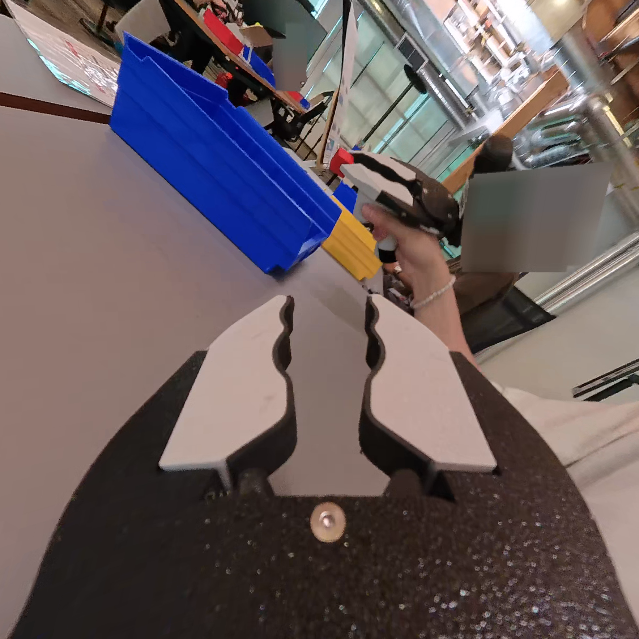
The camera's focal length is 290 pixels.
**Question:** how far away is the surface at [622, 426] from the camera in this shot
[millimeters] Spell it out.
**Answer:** Three hundred thirty millimetres.

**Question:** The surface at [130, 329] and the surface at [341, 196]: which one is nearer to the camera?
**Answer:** The surface at [130, 329].

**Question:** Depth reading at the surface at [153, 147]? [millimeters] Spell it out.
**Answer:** Three hundred seventy-two millimetres.

